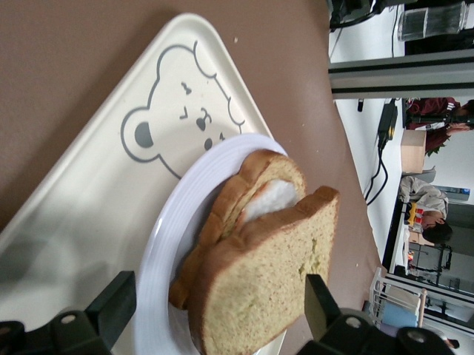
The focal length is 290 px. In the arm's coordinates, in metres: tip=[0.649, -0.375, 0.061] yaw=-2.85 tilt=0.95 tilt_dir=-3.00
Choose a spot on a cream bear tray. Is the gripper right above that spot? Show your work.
Cream bear tray: pixel (89, 207)
Going straight down, the gripper lands at: (200, 280)
Gap right in the image ≈ -0.037 m
Gap up in the image ≈ 0.049 m
Image right, in the arm's axes = (cos(yaw), sin(yaw)) = (cos(-2.85), sin(-2.85)) = (-0.958, -0.287)
Image up, in the arm's axes = (-sin(yaw), cos(yaw)) = (0.287, -0.958)
Move = gap right × image right + gap up × image up = -0.037 × (-0.958, -0.287) + 0.049 × (0.287, -0.958) = (0.050, -0.036) m
Target = tip + move = (0.649, -0.375) + (0.050, -0.036) = (0.699, -0.411) m
Length of the move = √(0.050² + (-0.036)²) = 0.062 m
Lined up (within 0.02 m)? 0.062 ≥ 0.02, so no
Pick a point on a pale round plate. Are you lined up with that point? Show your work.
Pale round plate: pixel (159, 274)
Going straight down, the gripper lands at: (200, 280)
Gap right in the image ≈ -0.016 m
Gap up in the image ≈ 0.007 m
Image right, in the arm's axes = (cos(yaw), sin(yaw)) = (cos(-2.85), sin(-2.85)) = (-0.958, -0.287)
Image up, in the arm's axes = (-sin(yaw), cos(yaw)) = (0.287, -0.958)
Move = gap right × image right + gap up × image up = -0.016 × (-0.958, -0.287) + 0.007 × (0.287, -0.958) = (0.017, -0.002) m
Target = tip + move = (0.649, -0.375) + (0.017, -0.002) = (0.666, -0.377) m
Length of the move = √(0.017² + (-0.002)²) = 0.017 m
Lined up (within 0.02 m)? 0.017 < 0.02, so yes
